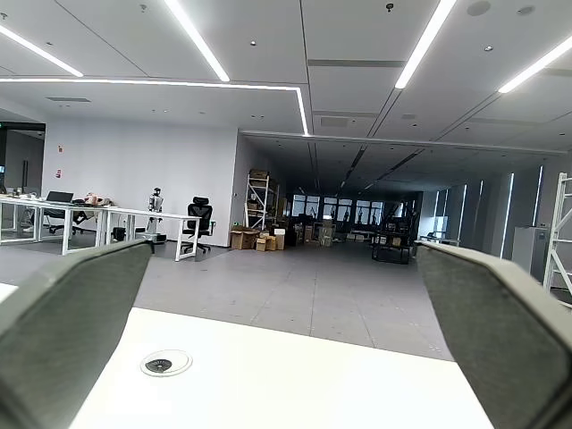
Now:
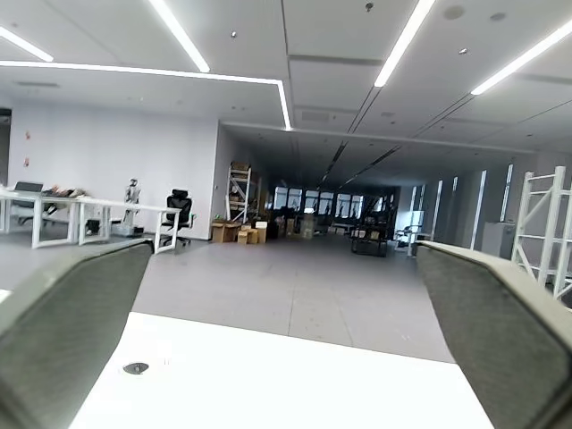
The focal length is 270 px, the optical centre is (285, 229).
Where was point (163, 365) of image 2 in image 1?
[187, 362]
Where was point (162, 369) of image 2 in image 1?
[186, 367]
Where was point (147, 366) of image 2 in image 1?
[170, 364]
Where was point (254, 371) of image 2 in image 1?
[284, 372]
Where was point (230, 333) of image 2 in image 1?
[255, 332]
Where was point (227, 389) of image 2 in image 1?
[256, 390]
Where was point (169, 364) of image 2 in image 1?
[193, 361]
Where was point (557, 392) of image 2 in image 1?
on the gripper
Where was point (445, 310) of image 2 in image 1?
on the gripper
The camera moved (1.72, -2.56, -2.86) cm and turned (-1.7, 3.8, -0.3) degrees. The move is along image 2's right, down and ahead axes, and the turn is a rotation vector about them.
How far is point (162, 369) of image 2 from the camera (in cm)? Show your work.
In image 1: (186, 367)
Lens distortion: small
Corrected for the turn = (186, 367) rotated by (1.7, -3.8, 0.3) degrees = (166, 360)
Parallax in y = 360 - 369 = -9 px, too small to triangulate
Depth by eye ≈ 34.2 cm
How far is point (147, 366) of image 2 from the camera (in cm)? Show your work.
In image 1: (170, 364)
Lens distortion: small
Corrected for the turn = (170, 364) rotated by (1.7, -3.8, 0.3) degrees = (149, 357)
Parallax in y = 357 - 366 = -9 px, too small to triangulate
Depth by eye ≈ 34.4 cm
